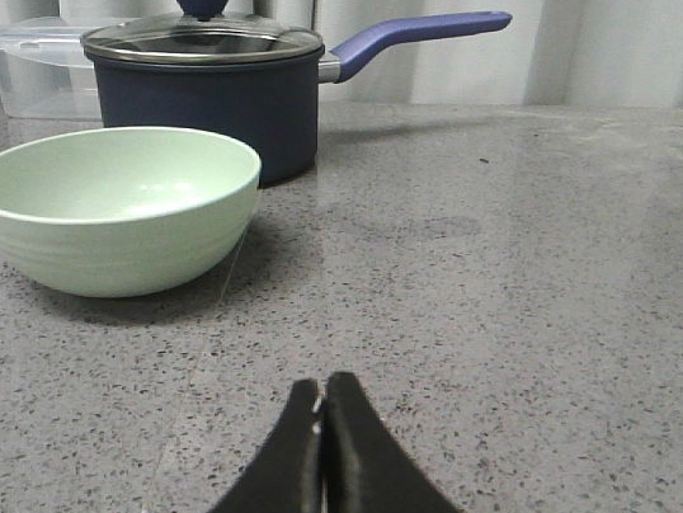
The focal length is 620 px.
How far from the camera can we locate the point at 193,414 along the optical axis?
22.9 centimetres

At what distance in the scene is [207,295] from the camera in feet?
1.002

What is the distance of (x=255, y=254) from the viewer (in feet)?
1.139

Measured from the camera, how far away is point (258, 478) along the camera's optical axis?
79mm

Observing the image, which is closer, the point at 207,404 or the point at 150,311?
the point at 207,404

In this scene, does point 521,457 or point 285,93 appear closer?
point 521,457

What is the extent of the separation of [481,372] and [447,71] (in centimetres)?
47.6

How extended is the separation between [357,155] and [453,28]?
5.28 inches

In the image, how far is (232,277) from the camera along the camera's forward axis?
322 millimetres

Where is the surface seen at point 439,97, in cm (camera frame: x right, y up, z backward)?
(10.5, 17.1, -67.6)

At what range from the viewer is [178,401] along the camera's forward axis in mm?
235

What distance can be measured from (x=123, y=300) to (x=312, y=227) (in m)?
0.126

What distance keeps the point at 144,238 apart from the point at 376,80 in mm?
470

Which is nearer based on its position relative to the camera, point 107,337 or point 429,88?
point 107,337

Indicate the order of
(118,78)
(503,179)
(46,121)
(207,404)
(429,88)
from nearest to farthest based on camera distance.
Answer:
(207,404)
(118,78)
(503,179)
(46,121)
(429,88)

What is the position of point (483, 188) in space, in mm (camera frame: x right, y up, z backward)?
(100, 48, -448)

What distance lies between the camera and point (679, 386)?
0.828 feet

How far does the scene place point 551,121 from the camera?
622 mm

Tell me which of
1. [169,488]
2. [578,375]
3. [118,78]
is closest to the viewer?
[169,488]

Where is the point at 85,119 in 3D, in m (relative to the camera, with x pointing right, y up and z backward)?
(-0.240, 0.128, -0.582)

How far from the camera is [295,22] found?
62.8 cm

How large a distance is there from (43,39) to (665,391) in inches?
21.37

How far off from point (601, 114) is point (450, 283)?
16.40 inches
